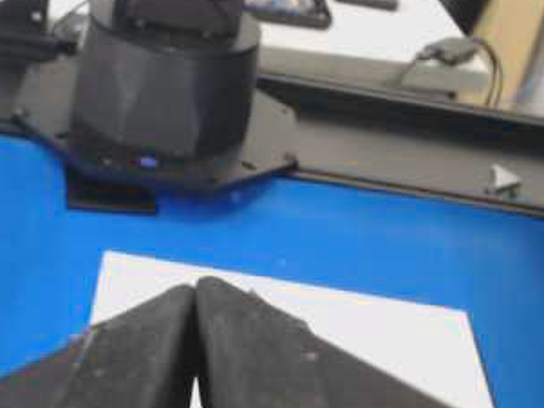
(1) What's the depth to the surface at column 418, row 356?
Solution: About 651 millimetres
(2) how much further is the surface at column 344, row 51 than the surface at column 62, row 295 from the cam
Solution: About 496 millimetres
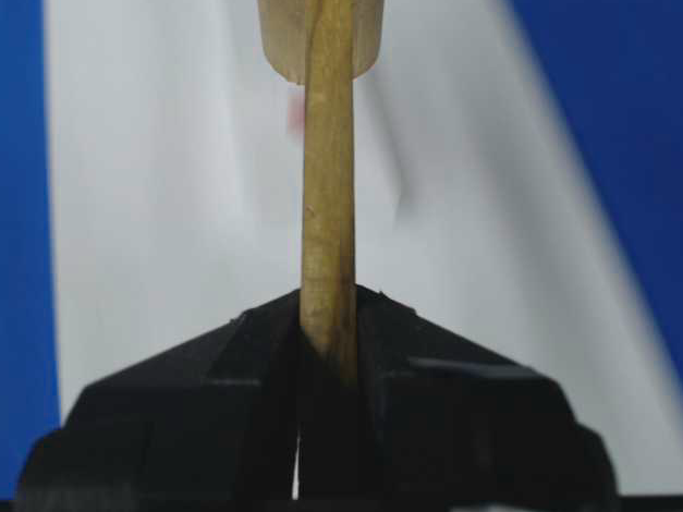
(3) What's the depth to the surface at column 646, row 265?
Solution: About 326 millimetres
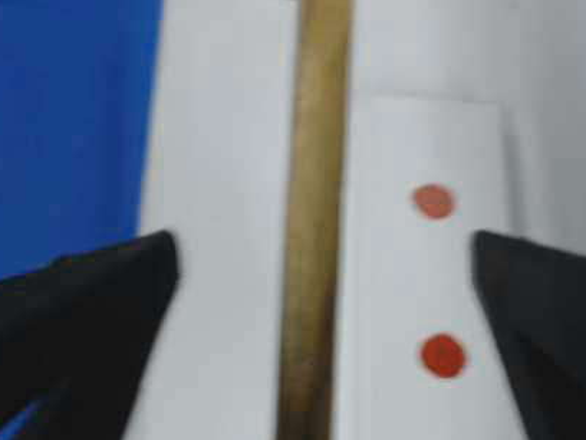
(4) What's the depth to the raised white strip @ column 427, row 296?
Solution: About 337 millimetres
